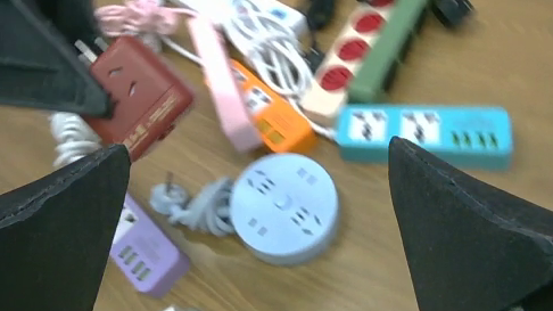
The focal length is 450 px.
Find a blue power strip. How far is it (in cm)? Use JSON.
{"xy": [469, 137], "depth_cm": 39.4}
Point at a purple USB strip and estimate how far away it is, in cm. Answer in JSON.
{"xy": [150, 260], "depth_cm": 40.5}
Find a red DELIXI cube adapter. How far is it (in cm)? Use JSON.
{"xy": [150, 97], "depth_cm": 26.0}
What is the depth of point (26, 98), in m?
0.249
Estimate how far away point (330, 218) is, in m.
0.387
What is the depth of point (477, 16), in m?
0.513
